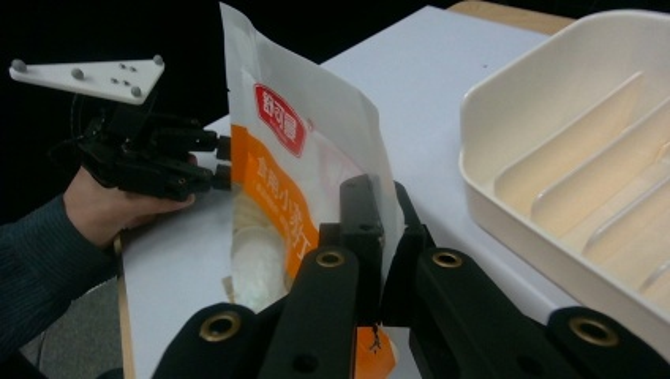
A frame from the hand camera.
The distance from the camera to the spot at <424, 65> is 40.8 cm.
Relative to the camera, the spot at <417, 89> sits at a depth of 37.9 cm.
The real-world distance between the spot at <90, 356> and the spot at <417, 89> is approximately 125.0 cm.
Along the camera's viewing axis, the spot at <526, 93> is 22.6 cm out.
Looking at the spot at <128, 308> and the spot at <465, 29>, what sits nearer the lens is the spot at <128, 308>.
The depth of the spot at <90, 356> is 105.3 cm.
